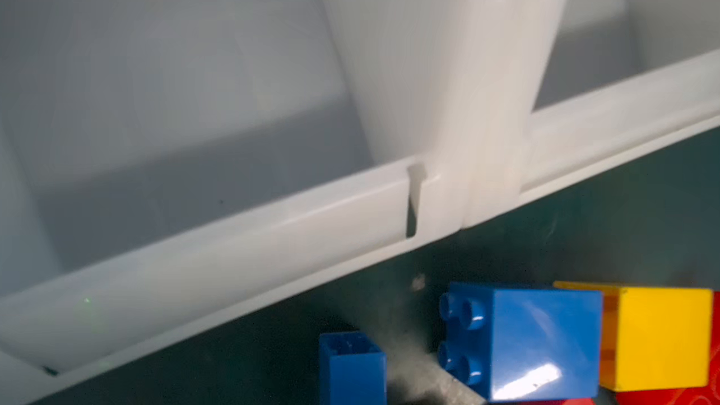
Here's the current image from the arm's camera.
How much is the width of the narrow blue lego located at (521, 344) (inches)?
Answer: My estimate is 1.3 in.
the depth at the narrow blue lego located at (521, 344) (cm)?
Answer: 11.7 cm.
